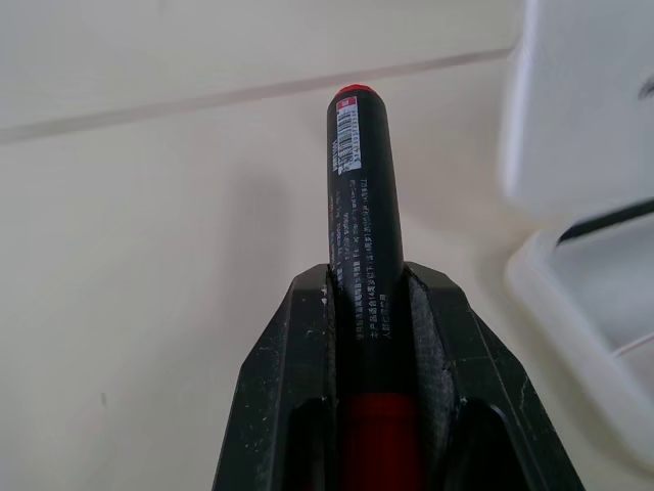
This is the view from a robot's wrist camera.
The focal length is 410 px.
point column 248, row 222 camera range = 15.9 centimeters.
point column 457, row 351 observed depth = 6.3 centimeters.
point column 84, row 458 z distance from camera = 10.4 centimeters.
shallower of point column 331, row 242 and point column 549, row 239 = Point column 331, row 242.
